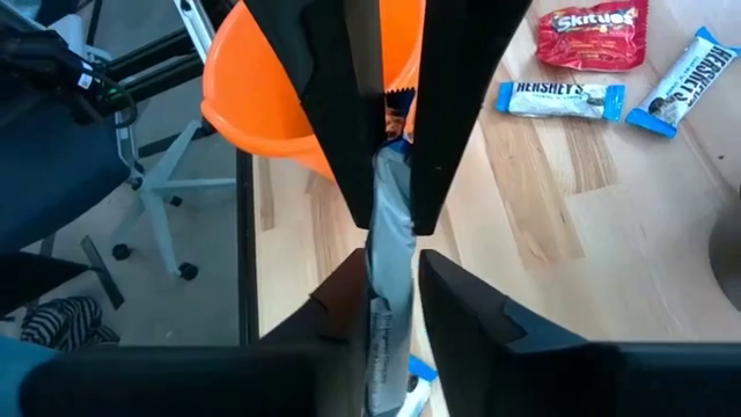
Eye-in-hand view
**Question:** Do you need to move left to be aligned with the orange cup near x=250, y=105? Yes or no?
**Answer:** Yes

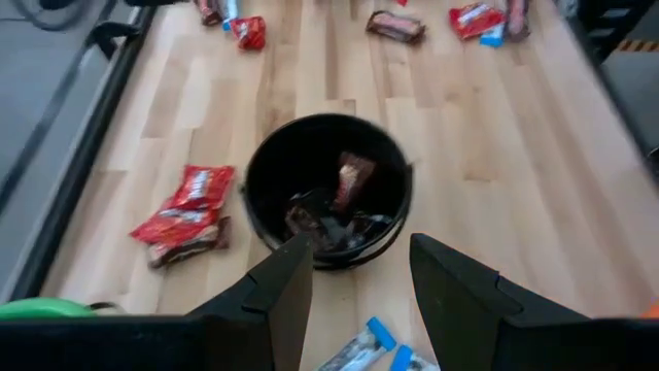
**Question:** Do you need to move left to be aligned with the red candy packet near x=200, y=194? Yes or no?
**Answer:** Yes

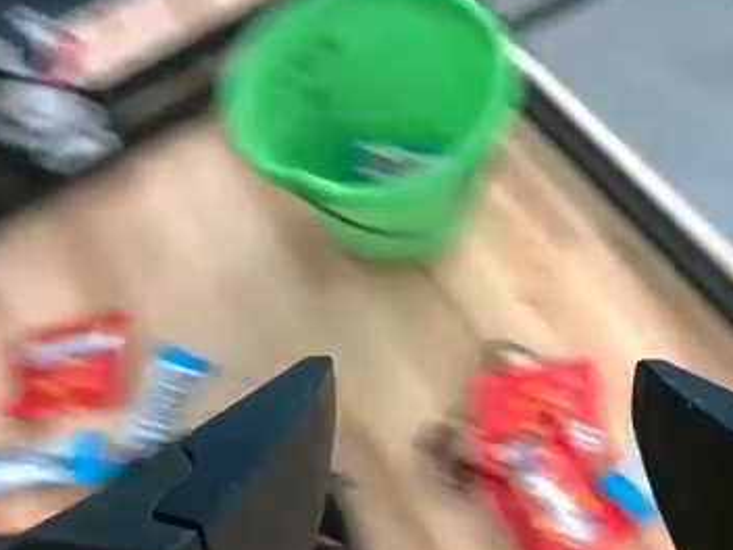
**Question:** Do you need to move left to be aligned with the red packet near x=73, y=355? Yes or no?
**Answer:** Yes

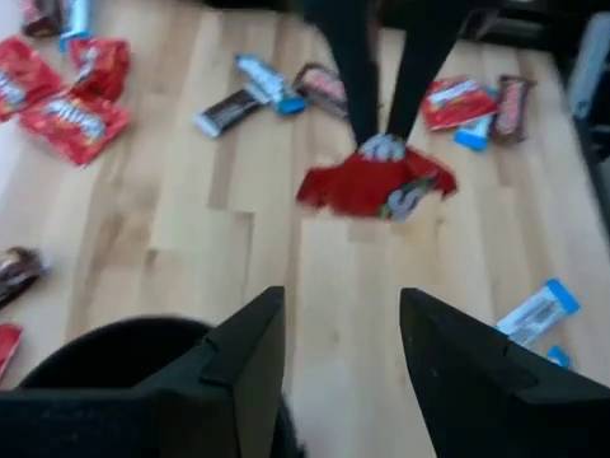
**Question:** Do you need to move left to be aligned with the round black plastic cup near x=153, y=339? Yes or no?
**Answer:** Yes

